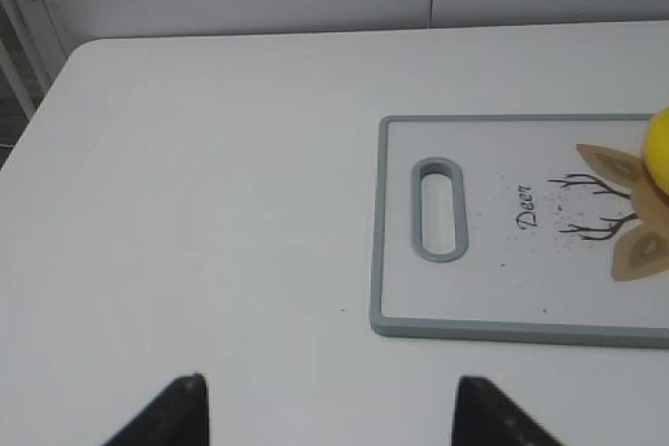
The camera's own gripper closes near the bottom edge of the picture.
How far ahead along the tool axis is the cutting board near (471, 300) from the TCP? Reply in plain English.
Estimated 285 millimetres.

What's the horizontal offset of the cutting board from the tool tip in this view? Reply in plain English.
For the cutting board: 97 millimetres right.

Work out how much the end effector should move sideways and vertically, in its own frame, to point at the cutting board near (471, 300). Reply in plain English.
Go 97 millimetres right and 104 millimetres down.

